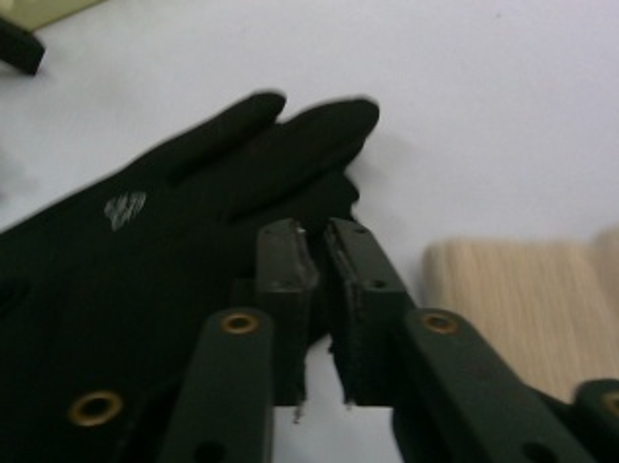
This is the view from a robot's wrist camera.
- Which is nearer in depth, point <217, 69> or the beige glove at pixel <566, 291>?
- The beige glove at pixel <566, 291>
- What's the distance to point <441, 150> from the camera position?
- 19.8 cm
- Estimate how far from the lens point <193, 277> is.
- 13.1 cm
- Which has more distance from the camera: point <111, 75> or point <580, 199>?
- Point <111, 75>
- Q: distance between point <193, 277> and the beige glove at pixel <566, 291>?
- 11.3 cm
